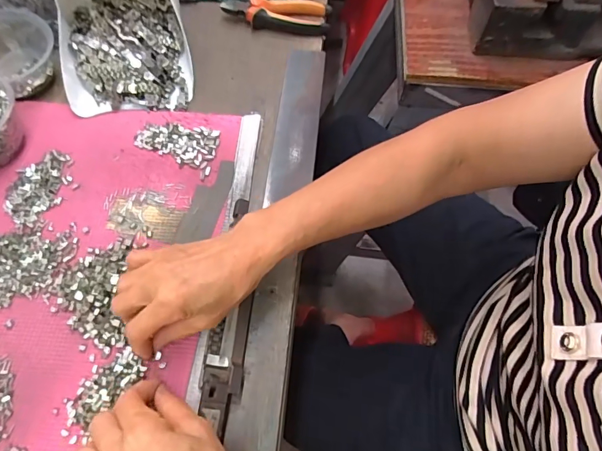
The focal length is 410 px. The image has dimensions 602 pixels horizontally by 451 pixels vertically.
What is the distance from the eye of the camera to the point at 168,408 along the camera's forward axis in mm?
319

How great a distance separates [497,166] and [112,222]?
1.207 ft

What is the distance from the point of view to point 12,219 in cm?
41.1

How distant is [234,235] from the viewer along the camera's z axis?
34.4 centimetres

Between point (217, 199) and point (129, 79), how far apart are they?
18.9 cm

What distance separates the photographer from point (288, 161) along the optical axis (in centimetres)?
45.8

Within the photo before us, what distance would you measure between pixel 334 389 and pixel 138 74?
0.450 meters

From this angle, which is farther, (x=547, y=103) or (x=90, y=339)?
(x=90, y=339)

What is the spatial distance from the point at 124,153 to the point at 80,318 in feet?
0.603

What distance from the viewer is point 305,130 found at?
476 millimetres

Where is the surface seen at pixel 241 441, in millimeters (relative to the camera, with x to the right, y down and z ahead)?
(-50, 175, 353)

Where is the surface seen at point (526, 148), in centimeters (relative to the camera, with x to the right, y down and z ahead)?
(18.0, -6.3, 33.8)

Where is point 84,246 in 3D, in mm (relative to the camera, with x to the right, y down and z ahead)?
(-216, 20, 403)

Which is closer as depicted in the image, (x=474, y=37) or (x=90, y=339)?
(x=90, y=339)

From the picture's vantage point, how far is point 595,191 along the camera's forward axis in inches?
11.54

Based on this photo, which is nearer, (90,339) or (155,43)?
(90,339)

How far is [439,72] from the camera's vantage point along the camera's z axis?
1.879ft

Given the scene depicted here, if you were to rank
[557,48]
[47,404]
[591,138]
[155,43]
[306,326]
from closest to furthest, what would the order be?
[591,138]
[47,404]
[155,43]
[557,48]
[306,326]

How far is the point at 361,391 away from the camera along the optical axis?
523 mm

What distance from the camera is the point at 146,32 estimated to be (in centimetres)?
49.2

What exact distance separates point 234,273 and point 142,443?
124 mm

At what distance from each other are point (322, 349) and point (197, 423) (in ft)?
1.087

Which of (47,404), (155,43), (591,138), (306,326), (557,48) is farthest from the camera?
(306,326)
